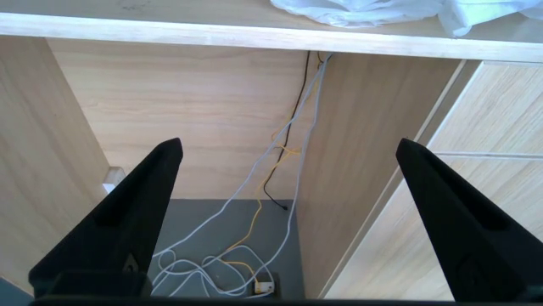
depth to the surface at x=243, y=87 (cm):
80.3
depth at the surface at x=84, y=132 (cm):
85.2
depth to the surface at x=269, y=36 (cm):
24.5
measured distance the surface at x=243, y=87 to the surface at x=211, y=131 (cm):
19.8
